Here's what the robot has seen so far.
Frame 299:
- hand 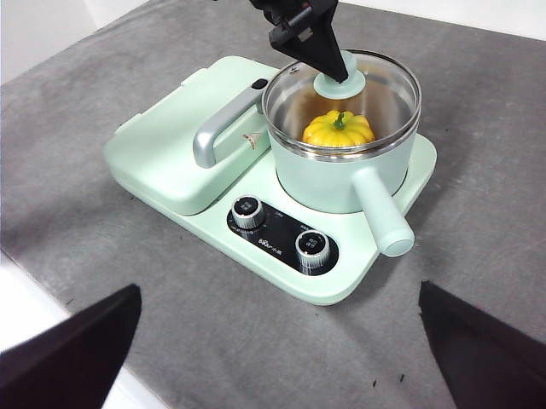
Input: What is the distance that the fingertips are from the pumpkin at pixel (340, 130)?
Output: The gap from the gripper tips to the pumpkin at pixel (340, 130) is around 0.323 metres.
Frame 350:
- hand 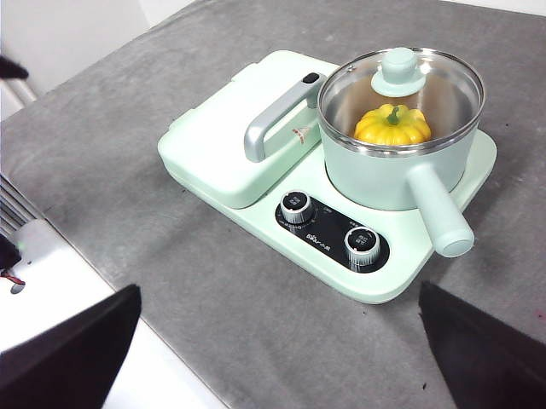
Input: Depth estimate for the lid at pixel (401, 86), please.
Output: Along the camera's viewing axis, the lid at pixel (401, 86) is 0.352 metres out.
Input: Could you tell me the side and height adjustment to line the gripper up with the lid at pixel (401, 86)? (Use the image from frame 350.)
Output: Pointing the fingers straight at the lid at pixel (401, 86) calls for a shift of 0.110 metres to the right and 0.044 metres up.
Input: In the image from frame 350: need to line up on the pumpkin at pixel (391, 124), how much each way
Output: Centering the claw on the pumpkin at pixel (391, 124) means moving it 0.119 metres to the right and 0.002 metres up.
